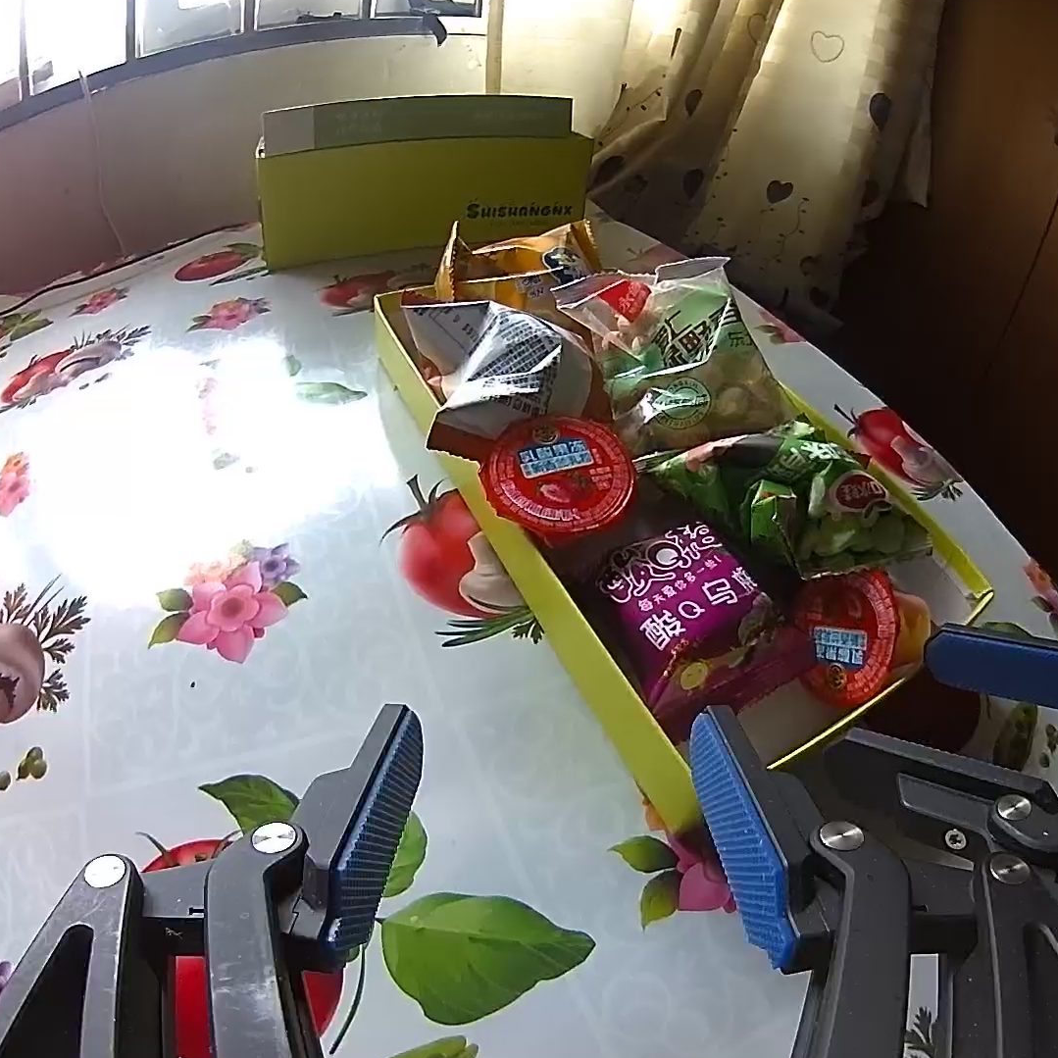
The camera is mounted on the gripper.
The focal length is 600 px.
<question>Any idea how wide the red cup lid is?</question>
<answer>1.9 in</answer>
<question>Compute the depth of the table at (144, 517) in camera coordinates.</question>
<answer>8.4 in</answer>
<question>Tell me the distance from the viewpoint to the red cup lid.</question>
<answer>7.2 in</answer>
